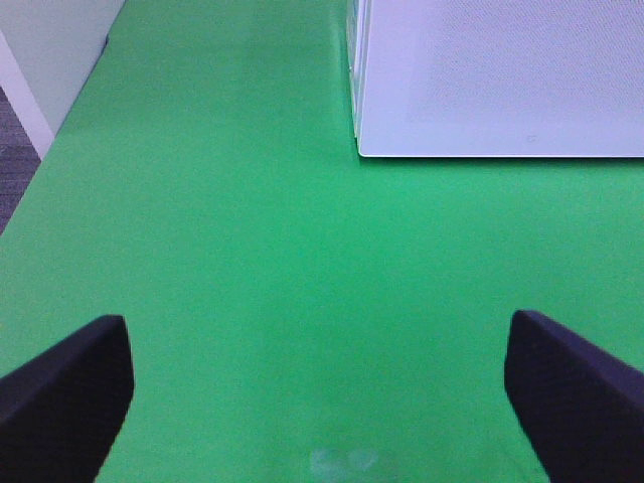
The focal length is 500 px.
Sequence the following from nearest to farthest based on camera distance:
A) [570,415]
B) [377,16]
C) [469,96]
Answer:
[570,415], [377,16], [469,96]

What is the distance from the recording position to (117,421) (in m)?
0.113

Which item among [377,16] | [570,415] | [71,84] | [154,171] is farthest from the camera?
[71,84]

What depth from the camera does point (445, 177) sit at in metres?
0.508

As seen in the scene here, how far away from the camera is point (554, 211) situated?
477 mm

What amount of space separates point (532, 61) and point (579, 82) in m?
0.052

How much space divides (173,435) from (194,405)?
0.023m

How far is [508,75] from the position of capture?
0.445 meters

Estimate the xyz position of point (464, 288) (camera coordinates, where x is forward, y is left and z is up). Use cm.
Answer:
(42.2, -12.2, -5.8)

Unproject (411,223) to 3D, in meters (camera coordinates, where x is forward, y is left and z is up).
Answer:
(0.469, -0.086, -0.004)

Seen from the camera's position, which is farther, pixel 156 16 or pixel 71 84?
pixel 156 16

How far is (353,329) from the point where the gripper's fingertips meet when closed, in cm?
28.2

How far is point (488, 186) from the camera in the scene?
49.9 centimetres

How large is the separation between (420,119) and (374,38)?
0.316 ft

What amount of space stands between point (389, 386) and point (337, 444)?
2.20 inches

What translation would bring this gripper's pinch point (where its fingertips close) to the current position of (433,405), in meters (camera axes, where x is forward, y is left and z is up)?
(0.236, -0.081, -0.101)

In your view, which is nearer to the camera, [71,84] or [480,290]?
[480,290]

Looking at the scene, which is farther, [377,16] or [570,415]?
[377,16]

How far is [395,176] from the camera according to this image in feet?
1.673

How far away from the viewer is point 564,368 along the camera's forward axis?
0.319 feet

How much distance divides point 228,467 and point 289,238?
0.643 ft

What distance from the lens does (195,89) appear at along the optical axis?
2.008 feet

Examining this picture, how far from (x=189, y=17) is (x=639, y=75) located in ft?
1.889

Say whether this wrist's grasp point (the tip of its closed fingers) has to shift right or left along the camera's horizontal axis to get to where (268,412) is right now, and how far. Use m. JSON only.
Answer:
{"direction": "left", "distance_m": 0.037}

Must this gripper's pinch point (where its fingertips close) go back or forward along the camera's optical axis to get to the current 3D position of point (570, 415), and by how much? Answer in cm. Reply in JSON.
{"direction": "back", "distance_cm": 2.5}

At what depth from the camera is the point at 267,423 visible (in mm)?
349

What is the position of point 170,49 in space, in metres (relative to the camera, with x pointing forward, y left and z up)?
(0.671, 0.201, 0.228)
